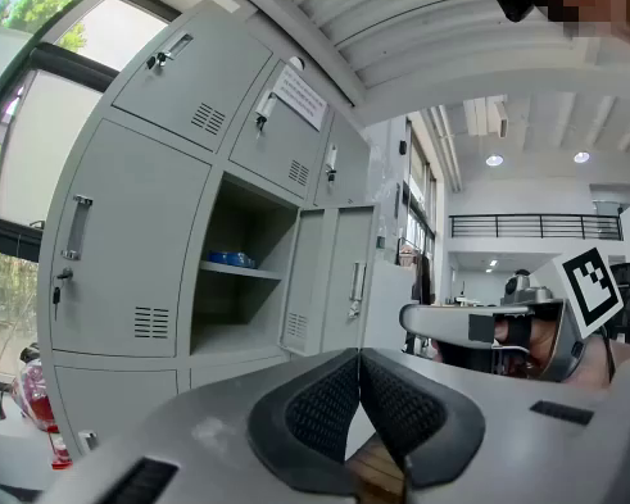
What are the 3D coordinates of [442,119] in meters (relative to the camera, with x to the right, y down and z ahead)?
(2.883, -3.233, 3.464)

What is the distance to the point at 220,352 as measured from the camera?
43.2cm

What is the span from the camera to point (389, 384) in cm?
7.4

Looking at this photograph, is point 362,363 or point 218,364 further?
point 218,364

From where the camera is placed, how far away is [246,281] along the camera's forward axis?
0.778 meters

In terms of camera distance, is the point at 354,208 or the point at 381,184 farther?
the point at 381,184

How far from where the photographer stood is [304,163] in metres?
0.600

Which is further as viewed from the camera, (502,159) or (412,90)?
(502,159)

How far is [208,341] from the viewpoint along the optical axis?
1.566ft

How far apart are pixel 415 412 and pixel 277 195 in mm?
550

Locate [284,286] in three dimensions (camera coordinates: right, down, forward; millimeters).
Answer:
(-97, 107, 604)

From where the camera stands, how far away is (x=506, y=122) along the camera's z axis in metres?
2.579

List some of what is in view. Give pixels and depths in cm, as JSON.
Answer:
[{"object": "paper notice", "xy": [299, 95], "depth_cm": 55.9}]

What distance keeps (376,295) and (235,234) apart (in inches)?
26.38

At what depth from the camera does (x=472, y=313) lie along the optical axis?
11.0 cm

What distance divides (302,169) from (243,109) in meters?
0.243

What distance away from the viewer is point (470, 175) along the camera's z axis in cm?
481.4

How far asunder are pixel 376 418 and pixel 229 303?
0.860 metres
